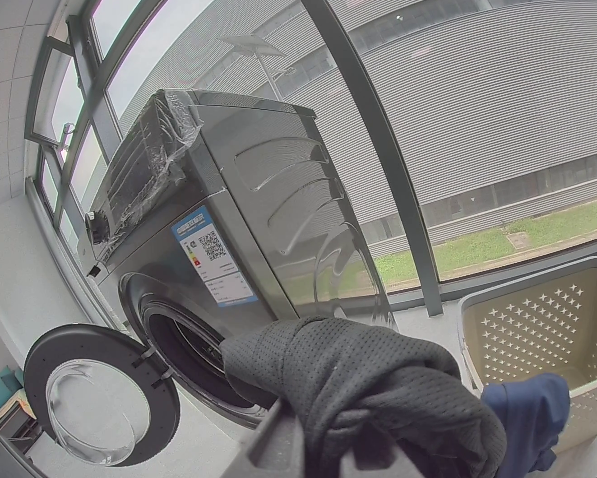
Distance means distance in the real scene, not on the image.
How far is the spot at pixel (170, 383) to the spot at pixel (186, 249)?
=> It comes to 504 millimetres.
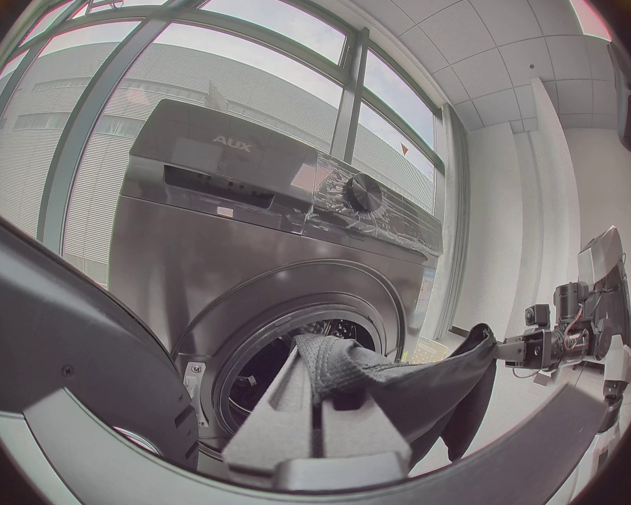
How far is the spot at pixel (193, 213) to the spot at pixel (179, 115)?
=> It comes to 113 millimetres.
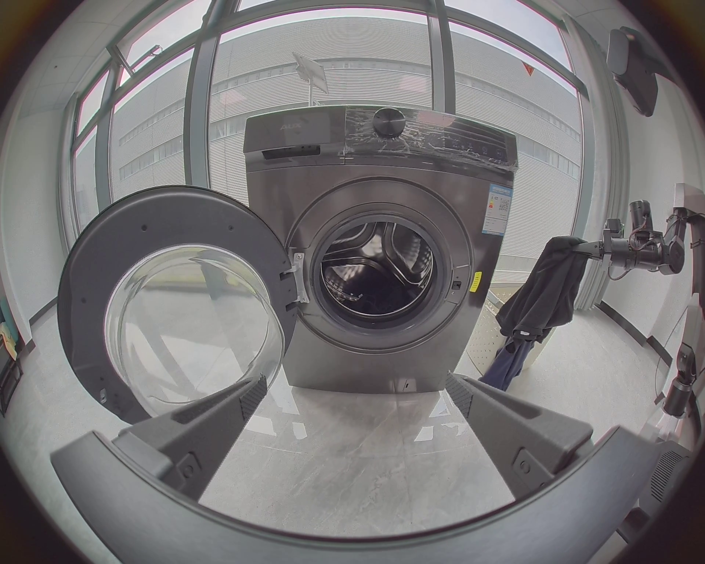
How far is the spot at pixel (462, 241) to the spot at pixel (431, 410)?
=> It comes to 578 millimetres.
